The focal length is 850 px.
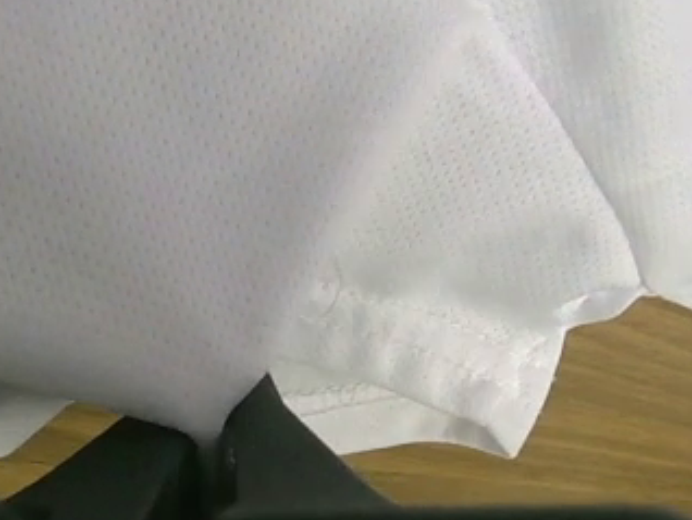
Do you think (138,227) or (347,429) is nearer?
(138,227)

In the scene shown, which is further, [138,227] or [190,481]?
[138,227]

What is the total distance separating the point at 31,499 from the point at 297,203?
0.196ft

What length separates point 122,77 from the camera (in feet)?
0.34

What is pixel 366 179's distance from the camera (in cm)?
12.7

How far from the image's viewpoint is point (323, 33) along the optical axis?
0.11 metres

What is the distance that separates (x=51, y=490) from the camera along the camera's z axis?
0.263 feet

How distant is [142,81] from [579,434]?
14.8cm

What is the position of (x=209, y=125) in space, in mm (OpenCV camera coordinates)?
(-18, -18, 112)

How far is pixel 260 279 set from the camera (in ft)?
0.41

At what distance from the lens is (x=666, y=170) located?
149 mm

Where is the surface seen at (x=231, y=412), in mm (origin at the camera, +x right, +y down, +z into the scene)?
(-14, 19, 106)

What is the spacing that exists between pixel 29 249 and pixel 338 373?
63mm

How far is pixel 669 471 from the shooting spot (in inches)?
9.43

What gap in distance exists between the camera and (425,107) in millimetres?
124

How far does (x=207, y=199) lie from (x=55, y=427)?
59 mm

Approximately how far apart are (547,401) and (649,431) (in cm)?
4.2

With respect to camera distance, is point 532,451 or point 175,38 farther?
point 532,451

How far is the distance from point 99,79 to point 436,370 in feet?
0.27

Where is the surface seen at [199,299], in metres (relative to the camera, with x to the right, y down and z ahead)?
(-0.021, 0.006, 0.122)

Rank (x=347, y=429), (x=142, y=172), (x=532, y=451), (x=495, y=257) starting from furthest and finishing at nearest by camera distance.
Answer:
(x=532, y=451) → (x=347, y=429) → (x=495, y=257) → (x=142, y=172)

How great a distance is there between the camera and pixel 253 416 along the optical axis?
10.5cm

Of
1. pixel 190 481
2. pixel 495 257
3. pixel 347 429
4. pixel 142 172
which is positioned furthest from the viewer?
pixel 347 429
